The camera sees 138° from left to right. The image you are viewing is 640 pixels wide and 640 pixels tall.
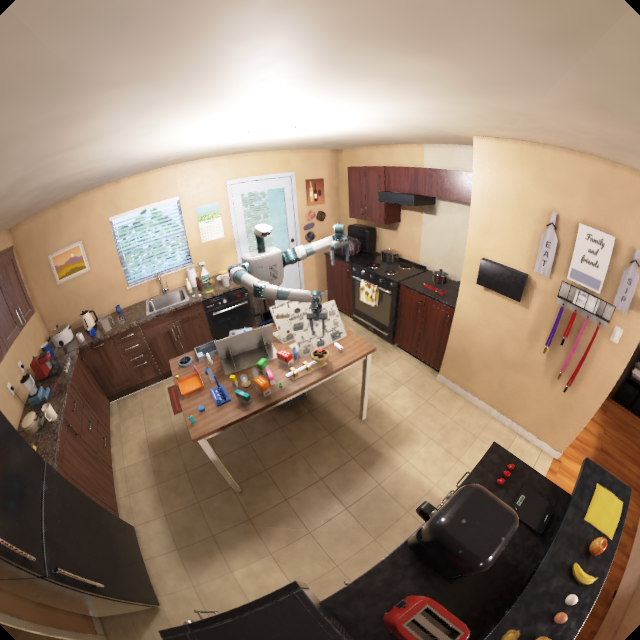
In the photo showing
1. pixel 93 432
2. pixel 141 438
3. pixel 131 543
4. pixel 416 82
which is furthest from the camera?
pixel 141 438

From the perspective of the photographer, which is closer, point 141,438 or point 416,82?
point 416,82

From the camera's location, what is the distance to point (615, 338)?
1.014m

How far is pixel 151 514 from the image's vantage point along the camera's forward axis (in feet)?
4.859

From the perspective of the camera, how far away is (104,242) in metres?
2.285

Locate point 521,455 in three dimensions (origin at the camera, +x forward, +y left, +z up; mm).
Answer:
(1730, -1851, -1245)

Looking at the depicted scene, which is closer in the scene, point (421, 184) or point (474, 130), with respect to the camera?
point (474, 130)

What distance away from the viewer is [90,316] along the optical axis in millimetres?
2291

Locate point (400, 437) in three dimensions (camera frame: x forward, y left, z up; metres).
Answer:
(2.160, -0.723, -1.055)

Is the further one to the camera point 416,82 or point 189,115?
point 189,115

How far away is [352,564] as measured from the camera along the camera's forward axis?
1253mm

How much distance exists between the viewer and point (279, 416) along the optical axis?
2.466 metres

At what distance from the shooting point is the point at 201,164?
260.0 centimetres

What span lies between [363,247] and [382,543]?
3.398 metres

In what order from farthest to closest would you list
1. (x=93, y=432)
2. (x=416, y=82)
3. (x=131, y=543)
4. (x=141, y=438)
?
(x=141, y=438) > (x=93, y=432) > (x=131, y=543) > (x=416, y=82)

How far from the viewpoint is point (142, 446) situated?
2.069 meters

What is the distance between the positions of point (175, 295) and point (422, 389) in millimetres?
3105

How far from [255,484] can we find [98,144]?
2476 mm

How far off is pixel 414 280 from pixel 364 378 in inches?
53.11

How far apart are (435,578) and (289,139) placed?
10.593 ft

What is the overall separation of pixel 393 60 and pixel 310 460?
249.6 cm

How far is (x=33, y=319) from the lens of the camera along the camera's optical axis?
1.815 meters

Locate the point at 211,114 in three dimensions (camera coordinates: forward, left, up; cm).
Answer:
(91.9, 51.1, 96.8)
